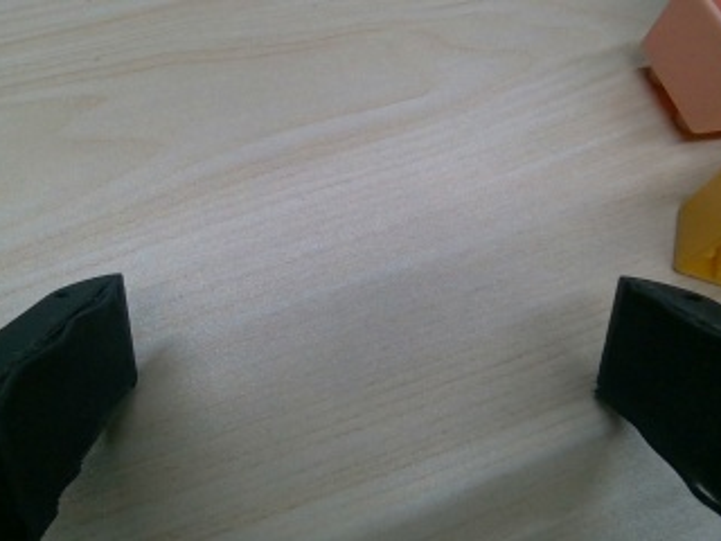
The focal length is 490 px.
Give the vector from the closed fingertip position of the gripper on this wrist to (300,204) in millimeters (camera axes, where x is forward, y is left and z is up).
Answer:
(0, 15, 23)

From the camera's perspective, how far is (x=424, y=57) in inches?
5.44

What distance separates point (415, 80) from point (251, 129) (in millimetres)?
47

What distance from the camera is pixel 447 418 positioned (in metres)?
0.095

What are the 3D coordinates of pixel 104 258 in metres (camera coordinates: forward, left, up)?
(0.105, 0.057, 0.003)

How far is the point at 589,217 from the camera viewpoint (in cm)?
11.7

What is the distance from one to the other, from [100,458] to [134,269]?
39 mm

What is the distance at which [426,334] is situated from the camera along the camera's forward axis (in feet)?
0.335

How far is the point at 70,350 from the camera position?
6.5 centimetres

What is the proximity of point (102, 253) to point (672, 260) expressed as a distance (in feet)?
0.417

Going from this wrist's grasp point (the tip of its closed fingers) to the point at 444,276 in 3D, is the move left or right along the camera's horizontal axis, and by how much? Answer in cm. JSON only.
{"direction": "right", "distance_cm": 1.8}

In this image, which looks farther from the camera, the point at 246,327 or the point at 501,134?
the point at 501,134

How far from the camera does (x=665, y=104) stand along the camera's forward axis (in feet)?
0.442

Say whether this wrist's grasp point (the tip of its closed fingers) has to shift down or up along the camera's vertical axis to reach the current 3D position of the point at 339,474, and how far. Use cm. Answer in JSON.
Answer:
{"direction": "down", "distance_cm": 3.0}

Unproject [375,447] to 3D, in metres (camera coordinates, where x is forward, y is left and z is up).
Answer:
(0.092, -0.003, -0.033)

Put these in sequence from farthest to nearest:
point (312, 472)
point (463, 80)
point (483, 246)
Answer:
point (463, 80)
point (483, 246)
point (312, 472)

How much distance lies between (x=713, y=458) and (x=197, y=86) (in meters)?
0.132

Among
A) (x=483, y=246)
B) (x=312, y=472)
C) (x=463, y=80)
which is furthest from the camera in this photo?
(x=463, y=80)

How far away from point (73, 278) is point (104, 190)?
0.023m

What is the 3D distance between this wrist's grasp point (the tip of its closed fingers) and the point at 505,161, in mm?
50

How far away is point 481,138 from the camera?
0.413ft

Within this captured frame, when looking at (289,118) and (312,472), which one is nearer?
(312,472)

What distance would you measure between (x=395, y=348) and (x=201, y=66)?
0.094 meters

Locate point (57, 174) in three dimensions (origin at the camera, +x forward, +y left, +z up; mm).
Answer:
(114, 74, 24)

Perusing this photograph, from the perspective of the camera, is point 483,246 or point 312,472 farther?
point 483,246

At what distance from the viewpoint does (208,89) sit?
12.9cm

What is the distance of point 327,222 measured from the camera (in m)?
0.112
